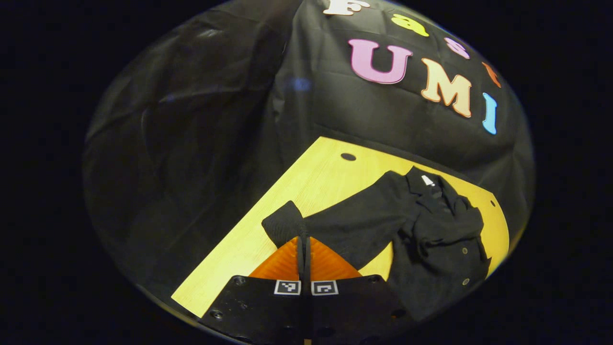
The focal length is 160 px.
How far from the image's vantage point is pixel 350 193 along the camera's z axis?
0.34m

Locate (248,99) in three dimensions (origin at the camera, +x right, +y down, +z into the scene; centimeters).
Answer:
(-21.7, -32.0, 48.6)

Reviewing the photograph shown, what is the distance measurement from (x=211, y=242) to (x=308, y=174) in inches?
16.18

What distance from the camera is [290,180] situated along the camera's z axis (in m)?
0.36

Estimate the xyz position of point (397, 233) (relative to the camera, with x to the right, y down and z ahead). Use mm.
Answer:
(169, 124, 222)

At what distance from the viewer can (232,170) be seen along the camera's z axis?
1.605ft

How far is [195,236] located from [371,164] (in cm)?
60.9

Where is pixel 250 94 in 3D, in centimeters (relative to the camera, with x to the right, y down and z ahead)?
(-21.3, -34.4, 48.0)

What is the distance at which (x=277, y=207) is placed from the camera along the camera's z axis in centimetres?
28.2

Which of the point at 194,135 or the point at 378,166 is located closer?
the point at 194,135

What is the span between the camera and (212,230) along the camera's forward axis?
1.300 feet

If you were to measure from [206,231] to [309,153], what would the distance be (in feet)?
1.46

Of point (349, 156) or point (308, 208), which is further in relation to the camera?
point (349, 156)

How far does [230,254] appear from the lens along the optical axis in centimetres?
18.2

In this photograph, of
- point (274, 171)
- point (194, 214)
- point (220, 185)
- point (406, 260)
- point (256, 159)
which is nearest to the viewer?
point (406, 260)

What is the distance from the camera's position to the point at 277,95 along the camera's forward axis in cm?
68.1

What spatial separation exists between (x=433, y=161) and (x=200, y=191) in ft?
3.42

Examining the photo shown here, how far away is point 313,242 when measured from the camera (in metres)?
0.13

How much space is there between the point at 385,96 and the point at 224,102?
2.241 feet

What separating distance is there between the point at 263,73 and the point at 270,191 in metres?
0.57

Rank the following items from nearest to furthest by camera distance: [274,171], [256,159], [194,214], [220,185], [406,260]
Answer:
[406,260] < [194,214] < [220,185] < [256,159] < [274,171]

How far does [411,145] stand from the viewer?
2.093ft

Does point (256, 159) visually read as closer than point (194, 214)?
No
